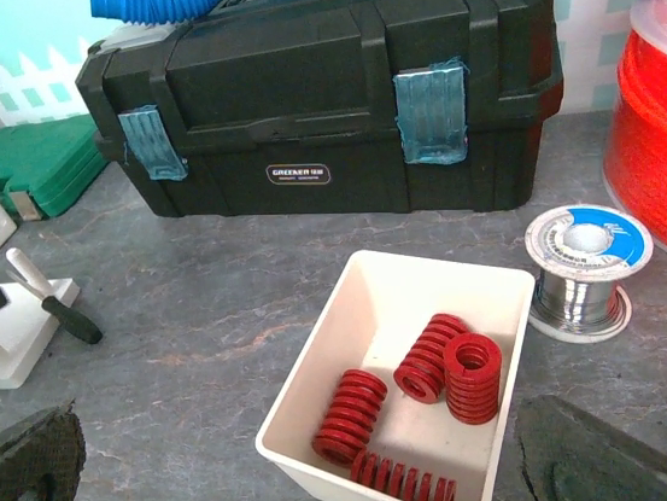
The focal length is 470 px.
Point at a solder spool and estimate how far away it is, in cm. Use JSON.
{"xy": [586, 261], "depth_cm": 26.3}
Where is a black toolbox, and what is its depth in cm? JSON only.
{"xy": [321, 86], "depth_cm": 34.9}
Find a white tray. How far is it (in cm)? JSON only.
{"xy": [508, 293], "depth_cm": 26.9}
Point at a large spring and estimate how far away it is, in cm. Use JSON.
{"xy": [403, 482], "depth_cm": 25.4}
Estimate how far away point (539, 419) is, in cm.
8.4
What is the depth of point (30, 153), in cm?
64.8
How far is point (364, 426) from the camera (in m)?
0.272
